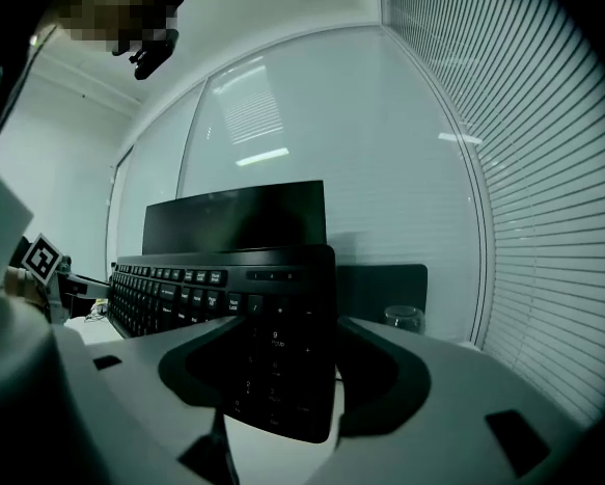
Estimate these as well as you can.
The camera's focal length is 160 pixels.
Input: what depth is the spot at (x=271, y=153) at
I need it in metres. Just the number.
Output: 0.547
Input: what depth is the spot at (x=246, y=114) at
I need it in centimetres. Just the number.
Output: 60.6
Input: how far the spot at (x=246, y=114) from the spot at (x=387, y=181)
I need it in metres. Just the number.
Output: 0.702
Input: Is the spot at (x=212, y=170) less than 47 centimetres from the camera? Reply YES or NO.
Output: NO.
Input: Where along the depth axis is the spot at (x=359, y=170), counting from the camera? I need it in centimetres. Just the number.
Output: 45.6
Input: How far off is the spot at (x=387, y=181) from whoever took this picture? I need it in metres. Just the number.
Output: 0.431
